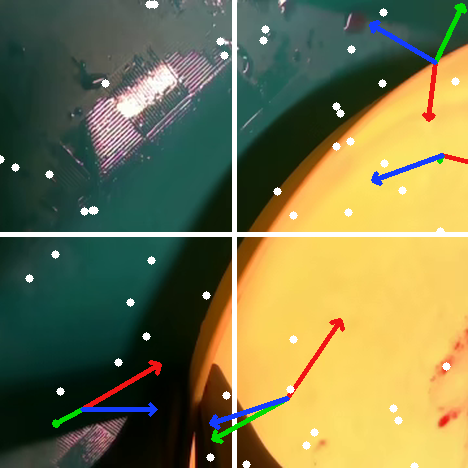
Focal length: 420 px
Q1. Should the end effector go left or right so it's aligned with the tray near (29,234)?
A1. Left.

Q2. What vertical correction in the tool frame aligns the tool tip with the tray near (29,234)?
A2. 3.9 centimeters up.

